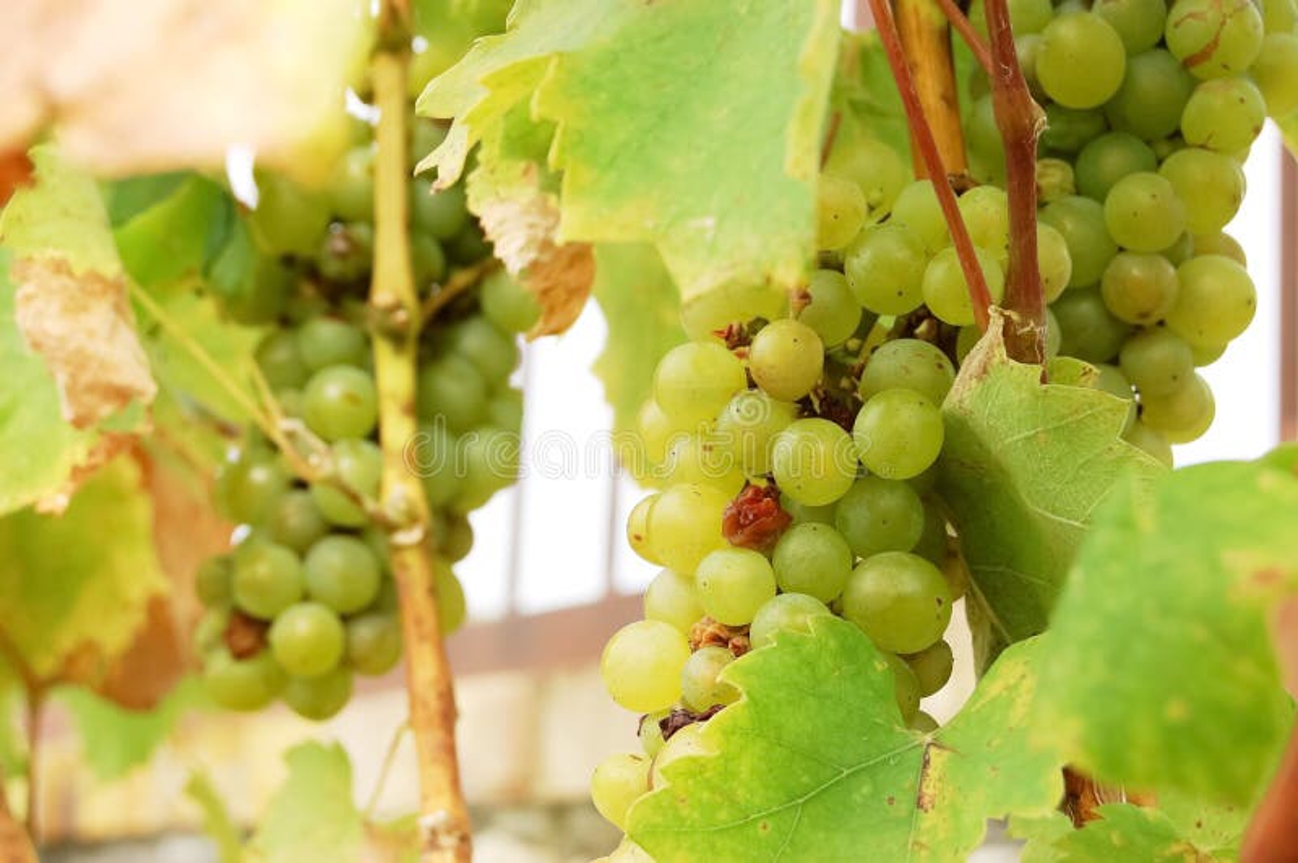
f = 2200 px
Q1. What's the z-distance of the bunch of grapes at pixel (330, 407) from the camera (millimeters)?
A1. 527 millimeters.

Q2. The grape leaf at pixel (1026, 485) from the bunch of grapes at pixel (330, 407), distance (millimeters)?
A2. 219 millimeters.

Q3. Tell me which of the point at (90, 654) and the green grape at pixel (898, 602) is more distant from the lens.
A3. The point at (90, 654).

Q4. For this image, determine the depth of the grape leaf at pixel (1026, 485). [millimeters]
A4. 357 millimeters.

